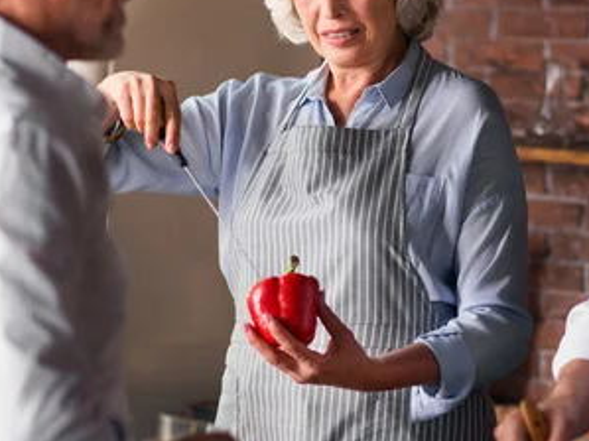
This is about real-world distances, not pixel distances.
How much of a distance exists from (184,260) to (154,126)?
158 cm

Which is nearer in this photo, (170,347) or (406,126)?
(406,126)

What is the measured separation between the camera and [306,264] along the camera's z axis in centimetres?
291

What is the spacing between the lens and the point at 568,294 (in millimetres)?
4659

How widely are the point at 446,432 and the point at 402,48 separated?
0.64 meters

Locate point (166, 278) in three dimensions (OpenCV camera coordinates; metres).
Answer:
(-0.31, 0.14, 4.42)

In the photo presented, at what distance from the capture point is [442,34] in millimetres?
4902

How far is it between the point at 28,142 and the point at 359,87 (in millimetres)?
1404

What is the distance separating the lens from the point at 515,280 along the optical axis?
2.79 m

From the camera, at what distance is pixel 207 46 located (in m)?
4.40

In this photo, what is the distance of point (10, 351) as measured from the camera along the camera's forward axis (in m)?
1.58

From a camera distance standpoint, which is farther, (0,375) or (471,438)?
(471,438)

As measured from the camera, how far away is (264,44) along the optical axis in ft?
14.8

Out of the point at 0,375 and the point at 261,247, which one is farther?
the point at 261,247

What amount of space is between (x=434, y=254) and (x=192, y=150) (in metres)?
0.47

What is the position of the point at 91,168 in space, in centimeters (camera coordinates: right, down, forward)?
(-19, -5, 167)

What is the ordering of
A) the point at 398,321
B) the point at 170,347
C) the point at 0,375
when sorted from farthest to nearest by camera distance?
1. the point at 170,347
2. the point at 398,321
3. the point at 0,375

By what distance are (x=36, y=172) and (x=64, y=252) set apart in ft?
0.25

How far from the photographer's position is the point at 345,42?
2.88 m

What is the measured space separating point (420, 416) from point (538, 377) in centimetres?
196

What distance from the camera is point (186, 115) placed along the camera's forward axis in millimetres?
3030

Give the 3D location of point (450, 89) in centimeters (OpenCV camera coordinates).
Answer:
(25, -21, 292)

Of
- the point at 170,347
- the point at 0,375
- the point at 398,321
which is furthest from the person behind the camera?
the point at 170,347
